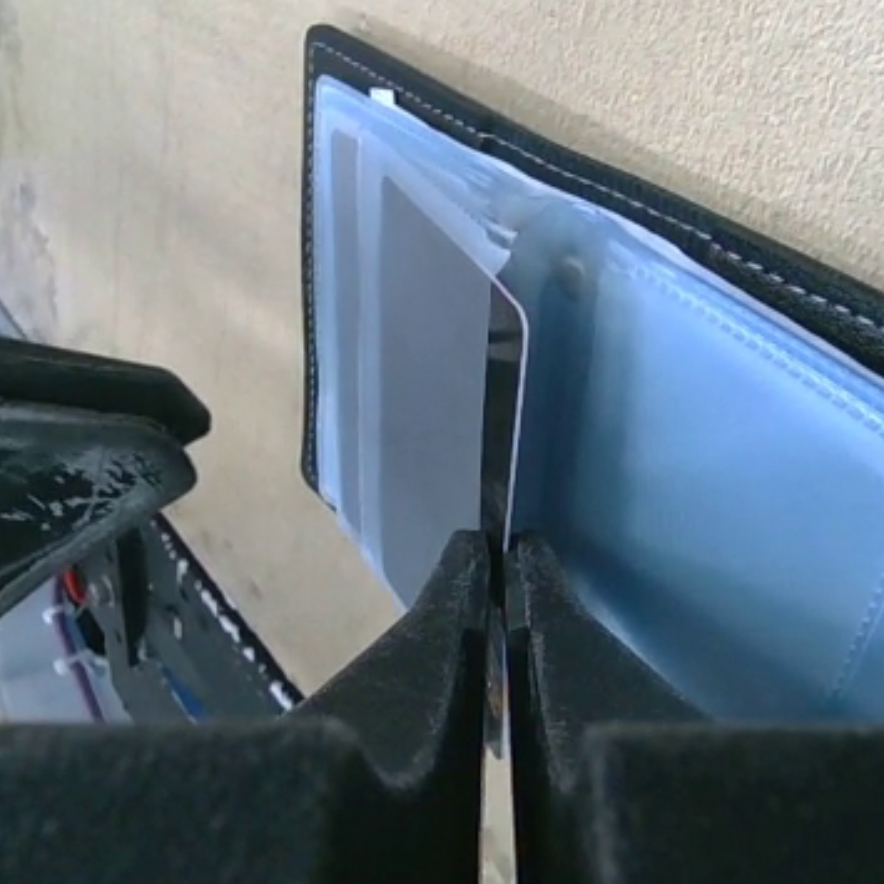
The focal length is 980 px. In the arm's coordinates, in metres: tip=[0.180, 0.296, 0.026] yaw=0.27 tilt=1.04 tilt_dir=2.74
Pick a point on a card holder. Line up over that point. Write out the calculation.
Card holder: pixel (815, 526)
Where the gripper would land: (582, 524)
Error right in the picture ≈ 0.050 m
Error up in the picture ≈ 0.019 m
Picture right, in the arm's axes = (cos(yaw), sin(yaw)) = (cos(0.27), sin(0.27)) = (0.964, 0.267)
Picture up, in the arm's axes = (-sin(yaw), cos(yaw)) = (-0.267, 0.964)
Move = error right · picture right + error up · picture up = 0.050 · (0.964, 0.267) + 0.019 · (-0.267, 0.964) = (0.043, 0.032) m
Target = tip + move = (0.180, 0.296) + (0.043, 0.032) = (0.223, 0.328) m
Distance to move = √(0.043² + 0.032²) = 0.054 m
Already lined up (within 0.02 m)? 0.054 ≥ 0.02, so no
